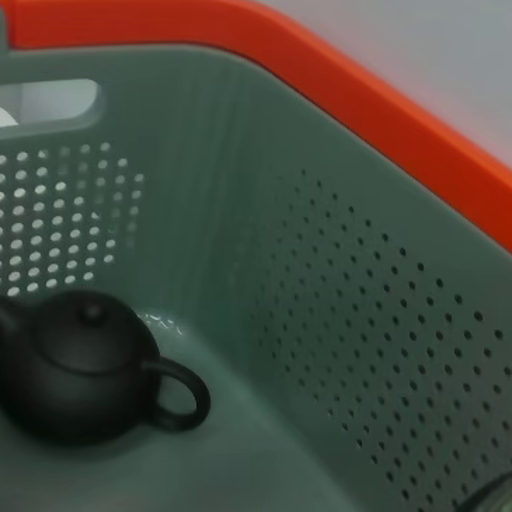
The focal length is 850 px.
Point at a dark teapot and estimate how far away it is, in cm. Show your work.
Position in the image: (79, 369)
Endpoints: (95, 292), (102, 440)
Size in pixels = √((102 - 95)² + (440 - 292)²) = 148 px
Real size ≈ 6.7 cm
Distance = focal length × real size / size in pixels = 850 × 6.7 / 148 = 38.5 cm
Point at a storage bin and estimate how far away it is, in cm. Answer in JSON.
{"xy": [403, 327], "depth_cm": 36.6}
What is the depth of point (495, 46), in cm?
32.5
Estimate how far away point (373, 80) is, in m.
0.357
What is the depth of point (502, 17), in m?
0.320
